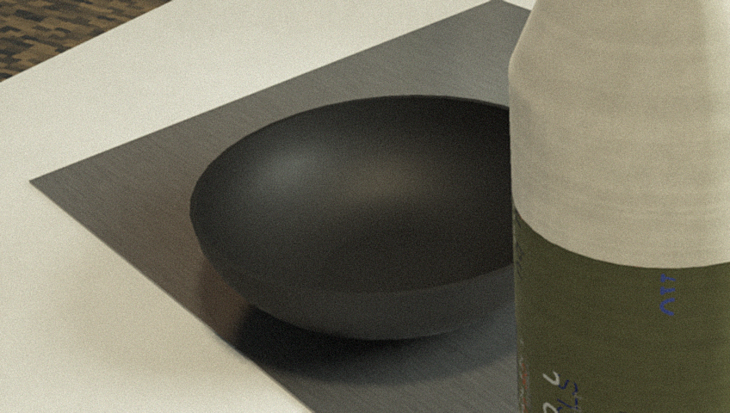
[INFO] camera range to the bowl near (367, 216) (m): 0.615
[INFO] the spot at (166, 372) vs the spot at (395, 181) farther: spot at (395, 181)
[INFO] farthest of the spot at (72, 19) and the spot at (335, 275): spot at (72, 19)
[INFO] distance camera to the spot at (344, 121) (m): 0.626
